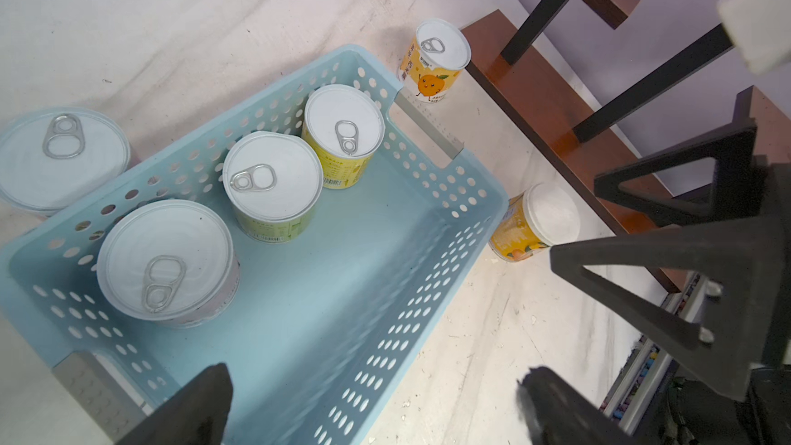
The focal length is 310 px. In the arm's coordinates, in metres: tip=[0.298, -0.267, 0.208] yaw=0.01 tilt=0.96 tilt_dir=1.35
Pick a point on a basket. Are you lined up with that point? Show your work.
Basket: pixel (329, 292)
Spot straight below the gripper: (313, 376)
Gap right in the picture ≈ 0.009 m
Gap up in the picture ≈ 0.066 m
Picture right, in the arm's axes = (cos(yaw), sin(yaw)) = (cos(0.01), sin(0.01)) = (1.000, 0.010)
Picture up, in the arm's axes = (-sin(yaw), cos(yaw)) = (-0.010, 1.000)
Move = gap right × picture right + gap up × picture up = 0.009 × (1.000, 0.010) + 0.066 × (-0.010, 1.000) = (0.008, 0.066) m
Goal = tip + move = (0.298, -0.267) + (0.008, 0.066) = (0.306, -0.201) m
Distance to move = √(0.008² + 0.066²) = 0.066 m
Lined up (within 0.02 m)? 0.066 ≥ 0.02, so no
